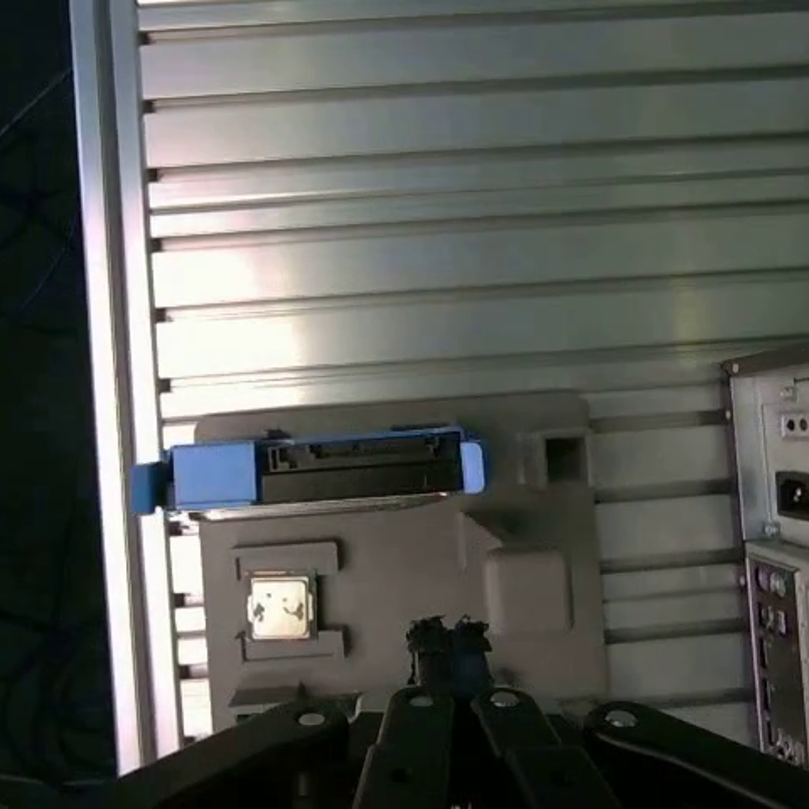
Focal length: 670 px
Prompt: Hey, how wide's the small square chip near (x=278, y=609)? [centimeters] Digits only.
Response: 3.7

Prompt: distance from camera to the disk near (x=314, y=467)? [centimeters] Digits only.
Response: 21.8

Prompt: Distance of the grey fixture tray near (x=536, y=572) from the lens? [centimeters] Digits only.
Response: 22.9

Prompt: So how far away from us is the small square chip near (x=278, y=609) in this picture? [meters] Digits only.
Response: 0.349

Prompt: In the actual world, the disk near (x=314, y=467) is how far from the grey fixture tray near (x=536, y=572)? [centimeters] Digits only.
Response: 8.4

